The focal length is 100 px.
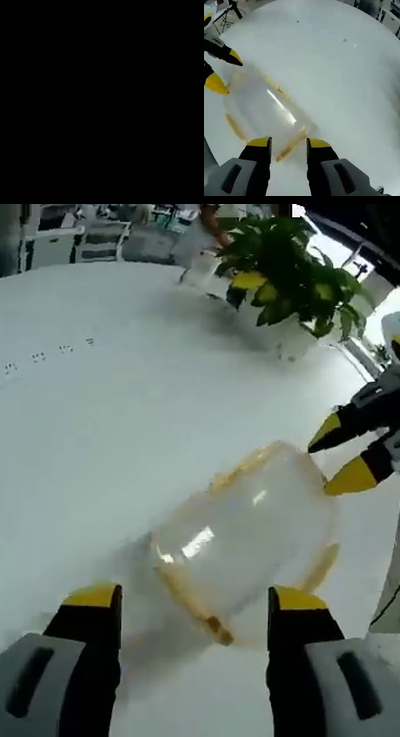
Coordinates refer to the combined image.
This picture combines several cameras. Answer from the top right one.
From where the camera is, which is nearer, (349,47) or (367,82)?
(367,82)

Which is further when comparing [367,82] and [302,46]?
[302,46]

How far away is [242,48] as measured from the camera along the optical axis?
288mm

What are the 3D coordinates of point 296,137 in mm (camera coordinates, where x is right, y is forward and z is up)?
(-9, 198, -87)

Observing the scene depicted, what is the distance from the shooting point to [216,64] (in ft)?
0.92

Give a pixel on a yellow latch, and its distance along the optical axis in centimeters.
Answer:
[290,149], 19.0 centimeters

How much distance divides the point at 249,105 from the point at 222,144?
16.2 centimetres

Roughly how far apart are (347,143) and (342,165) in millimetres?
164

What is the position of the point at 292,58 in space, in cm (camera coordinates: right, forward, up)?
(-2.5, 25.7, 11.1)

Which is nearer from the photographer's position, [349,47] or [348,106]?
[348,106]

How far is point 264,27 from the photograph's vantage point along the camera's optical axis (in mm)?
324

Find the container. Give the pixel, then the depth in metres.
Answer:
(265, 105), 0.220 metres

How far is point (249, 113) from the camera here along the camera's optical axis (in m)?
0.21

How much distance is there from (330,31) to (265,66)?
27.6 centimetres

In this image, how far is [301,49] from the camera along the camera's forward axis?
0.27 m

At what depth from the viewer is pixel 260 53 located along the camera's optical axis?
0.27 metres

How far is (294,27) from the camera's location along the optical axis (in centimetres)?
30.5

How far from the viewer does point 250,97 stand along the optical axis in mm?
228

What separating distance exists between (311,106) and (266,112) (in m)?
0.11
